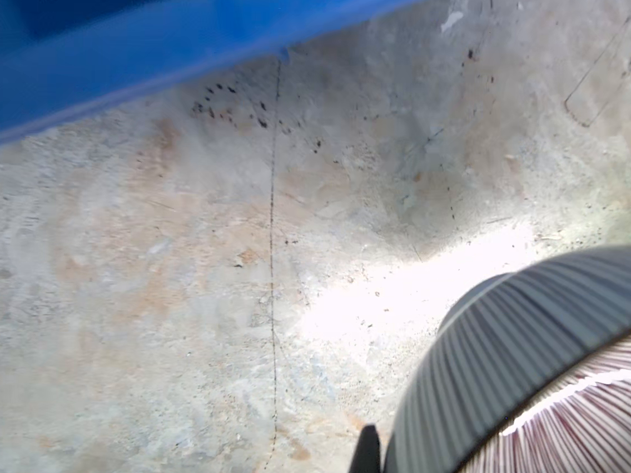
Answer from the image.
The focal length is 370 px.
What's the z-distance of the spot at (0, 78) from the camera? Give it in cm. It's about 8.1 cm away.
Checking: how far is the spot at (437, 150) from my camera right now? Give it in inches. Approximately 6.9 in.
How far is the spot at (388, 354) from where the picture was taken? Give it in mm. Depth: 212 mm.
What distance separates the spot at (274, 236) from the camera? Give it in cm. That's 19.4 cm.
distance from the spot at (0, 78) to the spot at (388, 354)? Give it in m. Straight line: 0.188 m.
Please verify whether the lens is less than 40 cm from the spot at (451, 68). yes
